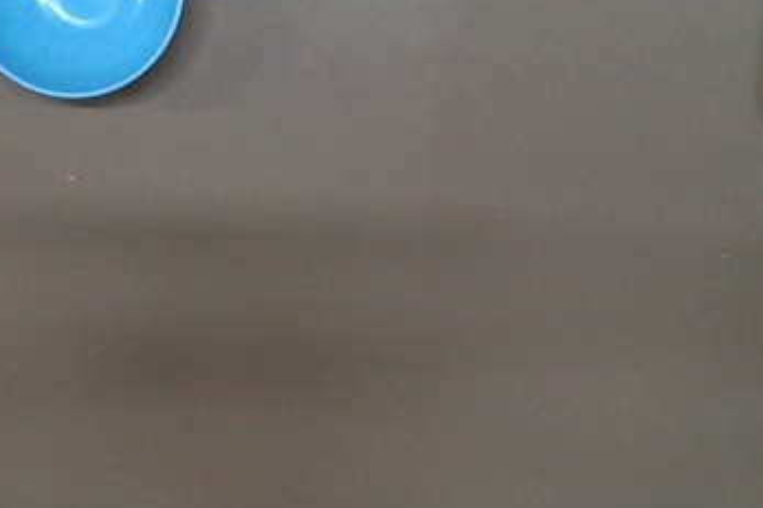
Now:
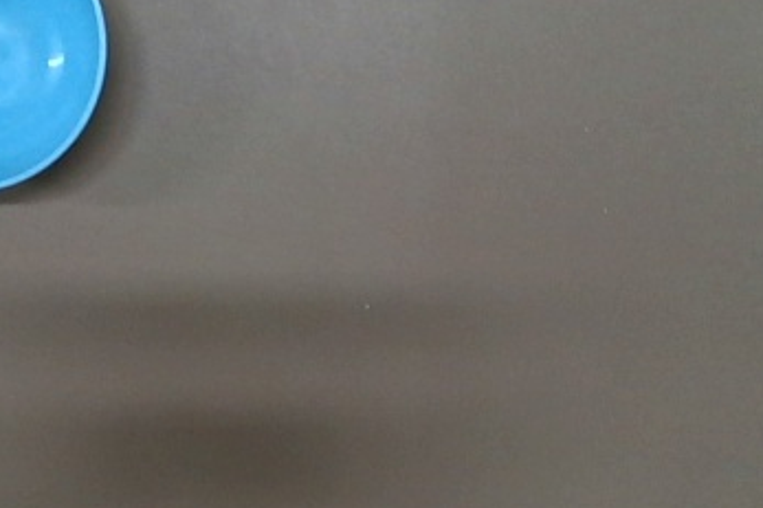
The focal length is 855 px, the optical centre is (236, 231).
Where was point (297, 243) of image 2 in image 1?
[327, 144]
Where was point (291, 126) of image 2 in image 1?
[326, 50]
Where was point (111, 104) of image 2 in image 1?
[182, 29]
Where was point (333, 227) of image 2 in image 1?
[356, 133]
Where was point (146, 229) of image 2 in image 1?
[207, 130]
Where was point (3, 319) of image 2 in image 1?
[91, 200]
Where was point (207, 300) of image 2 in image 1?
[254, 188]
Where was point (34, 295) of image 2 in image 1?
[116, 181]
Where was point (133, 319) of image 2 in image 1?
[194, 202]
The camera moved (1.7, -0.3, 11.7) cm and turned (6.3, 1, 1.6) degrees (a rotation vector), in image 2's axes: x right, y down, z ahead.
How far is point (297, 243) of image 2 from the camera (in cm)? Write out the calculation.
Same point in image 1: (327, 144)
Lens distortion: small
Without the rotation = (327, 144) rotated by (-6.3, -1, -1.6) degrees = (310, 236)
Parallax in x = 310 - 297 = 13 px
Pixels from centre = 310 - 236 = 74 px
Depth = (focal length * move right - pixels from centre * move ahead) / parallax = (855 * 1.7 - 74 * 11.7) / 13 = (1453.5 - 865.8) / 13 = 587.7 / 13 = 45.2 cm
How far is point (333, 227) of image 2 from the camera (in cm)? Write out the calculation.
Same point in image 1: (356, 133)
Lens distortion: small
Without the rotation = (356, 133) rotated by (-6.3, -1, -1.6) degrees = (339, 224)
Parallax in x = 339 - 333 = 6 px, too small to triangulate
Depth ≈ 44.9 cm
